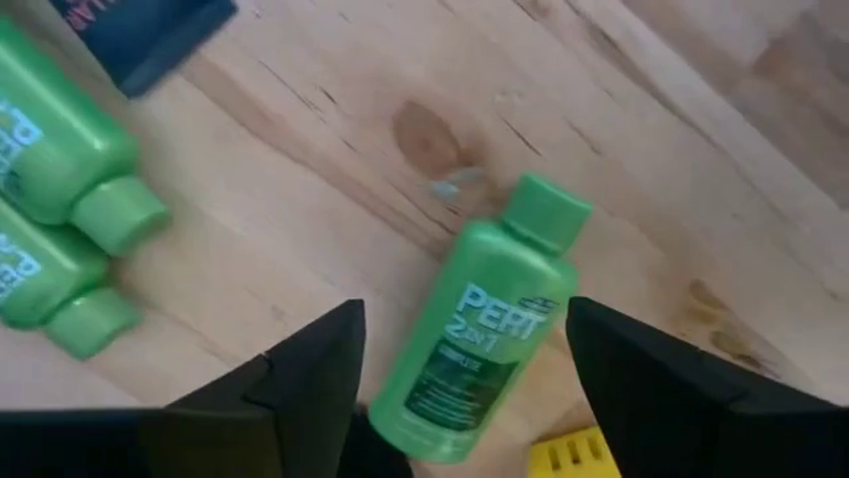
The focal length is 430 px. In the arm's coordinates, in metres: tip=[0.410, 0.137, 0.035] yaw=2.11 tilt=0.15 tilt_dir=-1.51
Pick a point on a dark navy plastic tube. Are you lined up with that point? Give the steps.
Dark navy plastic tube: at (139, 33)
Spot straight below the gripper: (476, 292)
Gap right in the image ~ -0.101 m
Gap up in the image ~ 0.070 m
Image right, in the arm's axes = (cos(yaw), sin(yaw)) = (cos(2.11), sin(2.11)) = (-0.513, 0.858)
Image up, in the arm's axes = (-sin(yaw), cos(yaw)) = (-0.858, -0.513)
Move = gap right * image right + gap up * image up = -0.101 * (-0.513, 0.858) + 0.070 * (-0.858, -0.513) = (-0.008, -0.123) m
New position = tip + move = (0.410, 0.137) + (-0.008, -0.123) = (0.402, 0.014) m
Distance to move = sqrt((-0.008)**2 + (-0.123)**2) = 0.123 m
Lined up (within 0.02 m)? 0.123 >= 0.02, so no
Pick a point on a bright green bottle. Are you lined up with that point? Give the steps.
Bright green bottle: at (506, 290)
Spot straight below the gripper: (476, 292)
Gap right in the image ~ 0.008 m
Gap up in the image ~ 0.001 m
Image right, in the arm's axes = (cos(yaw), sin(yaw)) = (cos(2.11), sin(2.11)) = (-0.513, 0.858)
Image up, in the arm's axes = (-sin(yaw), cos(yaw)) = (-0.858, -0.513)
Move = gap right * image right + gap up * image up = 0.008 * (-0.513, 0.858) + 0.001 * (-0.858, -0.513) = (-0.005, 0.006) m
New position = tip + move = (0.410, 0.137) + (-0.005, 0.006) = (0.405, 0.143) m
Distance to move = sqrt((-0.005)**2 + 0.006**2) = 0.008 m
Lined up (within 0.02 m)? 0.008 < 0.02, so yes
